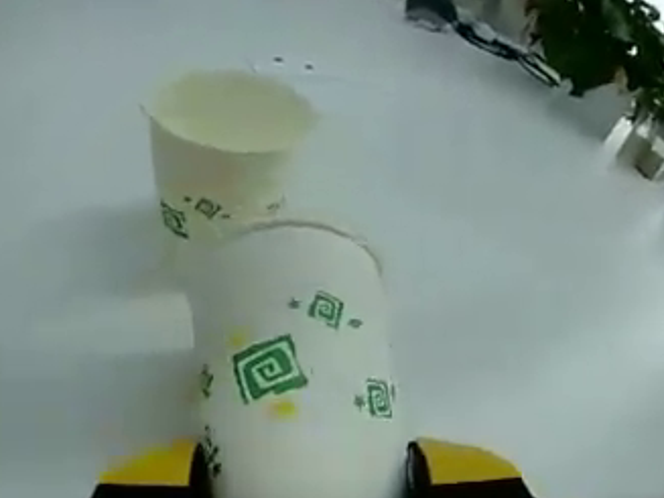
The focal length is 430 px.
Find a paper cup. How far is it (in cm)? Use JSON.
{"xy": [305, 442], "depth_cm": 9.0}
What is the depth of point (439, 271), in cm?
25.8
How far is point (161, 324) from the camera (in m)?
0.186
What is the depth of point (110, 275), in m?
0.198
